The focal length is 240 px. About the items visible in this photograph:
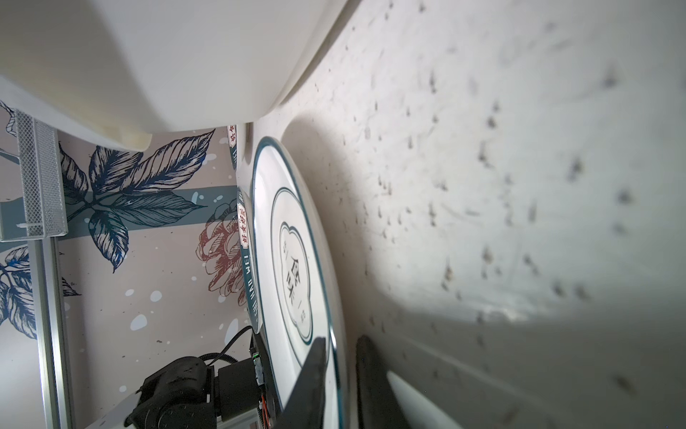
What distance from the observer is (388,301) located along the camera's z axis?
0.270 feet

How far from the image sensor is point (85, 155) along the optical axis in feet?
1.725

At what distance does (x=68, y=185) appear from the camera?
0.513 meters

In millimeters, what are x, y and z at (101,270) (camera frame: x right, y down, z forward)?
(-530, 122, 531)

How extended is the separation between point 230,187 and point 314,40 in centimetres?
64.1

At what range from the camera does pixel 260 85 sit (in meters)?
0.097

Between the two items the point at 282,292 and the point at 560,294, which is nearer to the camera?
the point at 560,294

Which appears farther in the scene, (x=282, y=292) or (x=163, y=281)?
(x=163, y=281)

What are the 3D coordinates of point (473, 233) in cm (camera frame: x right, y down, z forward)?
(2.8, 0.5, 5.1)

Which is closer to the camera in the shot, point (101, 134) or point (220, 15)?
point (220, 15)

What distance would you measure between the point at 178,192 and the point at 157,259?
0.517ft

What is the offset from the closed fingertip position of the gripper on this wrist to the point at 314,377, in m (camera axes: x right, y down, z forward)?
(-0.007, -0.004, -0.023)

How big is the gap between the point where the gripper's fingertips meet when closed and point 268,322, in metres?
0.138

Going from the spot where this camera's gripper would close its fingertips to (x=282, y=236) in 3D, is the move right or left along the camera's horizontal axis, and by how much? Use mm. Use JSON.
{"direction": "left", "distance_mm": 38}

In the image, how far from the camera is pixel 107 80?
0.218 feet

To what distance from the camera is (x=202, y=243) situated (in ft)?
2.029

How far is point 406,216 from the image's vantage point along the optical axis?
68 millimetres

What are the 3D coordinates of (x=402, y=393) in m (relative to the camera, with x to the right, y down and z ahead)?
(0.021, 0.058, 0.081)

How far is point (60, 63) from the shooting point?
56mm

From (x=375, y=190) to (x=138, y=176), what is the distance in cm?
69.3

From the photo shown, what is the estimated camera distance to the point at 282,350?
0.185 metres

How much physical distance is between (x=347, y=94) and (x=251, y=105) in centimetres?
5.6

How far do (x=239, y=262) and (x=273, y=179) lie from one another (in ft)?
1.881

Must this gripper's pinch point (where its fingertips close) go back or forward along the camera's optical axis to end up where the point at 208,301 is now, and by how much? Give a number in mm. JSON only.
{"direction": "forward", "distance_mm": 526}

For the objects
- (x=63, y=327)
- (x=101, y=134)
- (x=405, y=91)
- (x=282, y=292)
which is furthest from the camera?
(x=63, y=327)

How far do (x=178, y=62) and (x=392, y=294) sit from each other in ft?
0.300

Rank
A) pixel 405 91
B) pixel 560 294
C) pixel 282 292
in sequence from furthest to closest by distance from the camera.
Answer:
pixel 282 292
pixel 405 91
pixel 560 294
